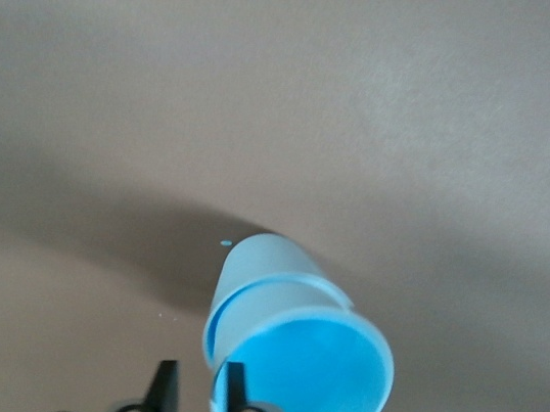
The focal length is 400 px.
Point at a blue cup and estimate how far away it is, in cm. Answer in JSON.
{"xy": [317, 360], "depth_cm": 19.4}
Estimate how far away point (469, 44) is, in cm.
21.4
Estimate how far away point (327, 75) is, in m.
0.221
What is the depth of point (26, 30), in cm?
21.4
